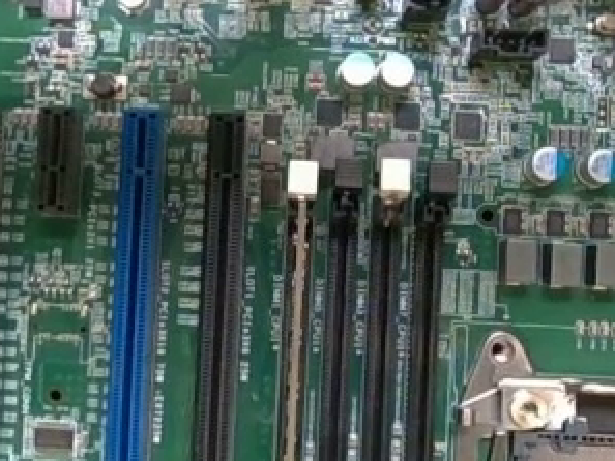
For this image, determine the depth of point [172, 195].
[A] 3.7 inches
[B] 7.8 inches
B
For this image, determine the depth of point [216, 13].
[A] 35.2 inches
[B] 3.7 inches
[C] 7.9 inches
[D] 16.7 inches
C
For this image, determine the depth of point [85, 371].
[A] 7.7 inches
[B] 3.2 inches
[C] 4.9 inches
A
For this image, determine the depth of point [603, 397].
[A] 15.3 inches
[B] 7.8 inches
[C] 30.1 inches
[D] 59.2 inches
B
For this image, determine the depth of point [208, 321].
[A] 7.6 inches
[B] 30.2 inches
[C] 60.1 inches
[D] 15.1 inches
A
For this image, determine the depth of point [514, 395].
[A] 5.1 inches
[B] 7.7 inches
B
